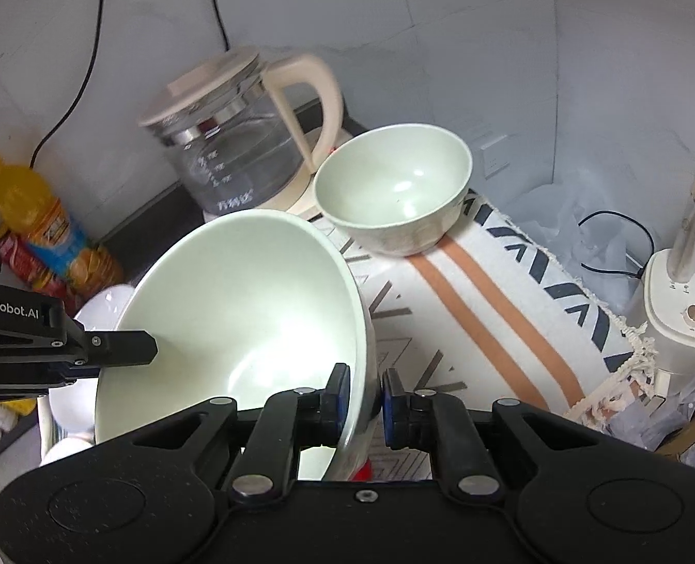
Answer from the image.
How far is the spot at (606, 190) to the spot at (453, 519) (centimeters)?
Roughly 98.9 centimetres.
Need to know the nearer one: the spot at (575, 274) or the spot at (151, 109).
The spot at (151, 109) is in front.
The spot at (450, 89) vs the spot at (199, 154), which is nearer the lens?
It's the spot at (199, 154).
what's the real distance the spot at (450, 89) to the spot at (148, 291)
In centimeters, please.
Straight line: 64.4 centimetres.
